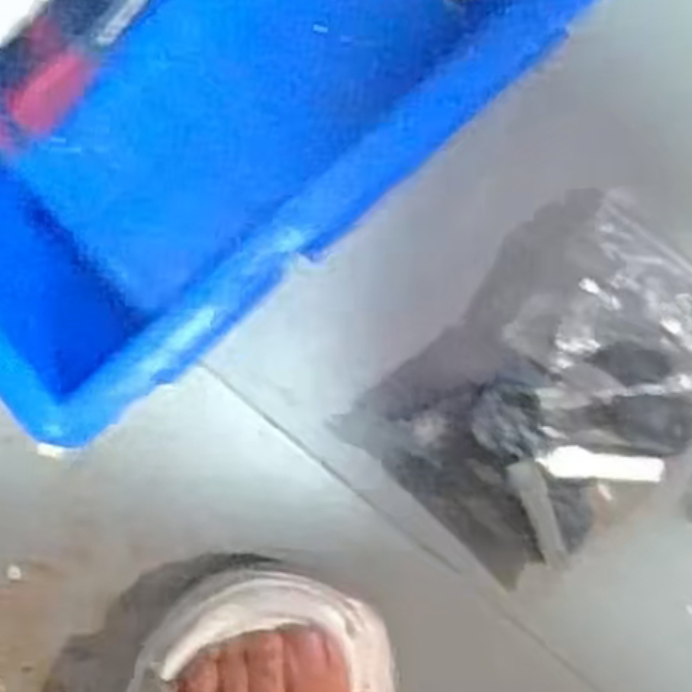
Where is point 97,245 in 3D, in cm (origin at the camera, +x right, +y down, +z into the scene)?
(-10.6, -4.2, 46.7)

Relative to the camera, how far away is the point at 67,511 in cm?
47.7

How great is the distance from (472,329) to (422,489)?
0.221 ft

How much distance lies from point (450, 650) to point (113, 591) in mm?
140

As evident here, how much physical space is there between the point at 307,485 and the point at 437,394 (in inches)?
2.62

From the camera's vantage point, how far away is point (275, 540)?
18.66 inches

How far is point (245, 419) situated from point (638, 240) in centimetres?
17.4

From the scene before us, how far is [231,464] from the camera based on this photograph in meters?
0.475

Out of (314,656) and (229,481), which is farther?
(229,481)

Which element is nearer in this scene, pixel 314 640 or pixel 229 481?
pixel 314 640

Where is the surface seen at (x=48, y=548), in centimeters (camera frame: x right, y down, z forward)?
(-12.7, 8.6, 47.8)

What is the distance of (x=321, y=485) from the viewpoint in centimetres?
46.9

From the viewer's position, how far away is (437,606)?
1.538ft

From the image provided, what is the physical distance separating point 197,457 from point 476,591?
12.5cm

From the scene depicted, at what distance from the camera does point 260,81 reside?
471mm

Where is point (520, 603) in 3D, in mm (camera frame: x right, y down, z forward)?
(68, 101, 468)

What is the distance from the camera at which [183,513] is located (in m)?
0.476

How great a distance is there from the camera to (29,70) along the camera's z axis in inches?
16.37

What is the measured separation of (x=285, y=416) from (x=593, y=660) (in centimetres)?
15.5

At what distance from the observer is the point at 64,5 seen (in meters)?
0.408

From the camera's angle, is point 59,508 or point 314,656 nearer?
point 314,656
